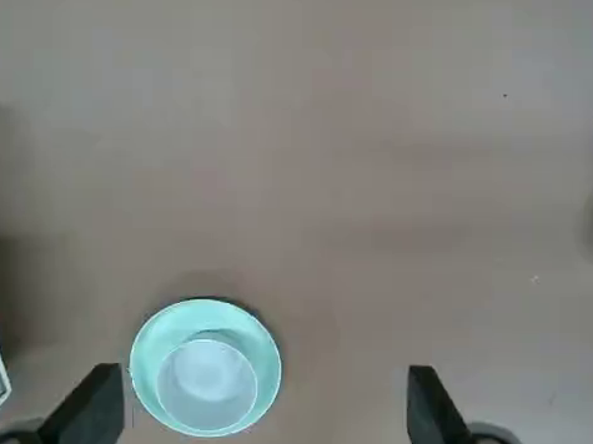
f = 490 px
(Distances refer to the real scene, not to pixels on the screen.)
The estimated distance from point column 132, row 309 to point column 337, row 107 is 0.351 m.
From the viewpoint of this photo, point column 390, row 21 is 0.531 m away.
From the look of it, point column 132, row 309 is 0.603 m from the camera.
The camera depth at point column 270, row 13 is 0.529 m.
From point column 186, row 202 to point column 207, row 114 it is 0.107 m.
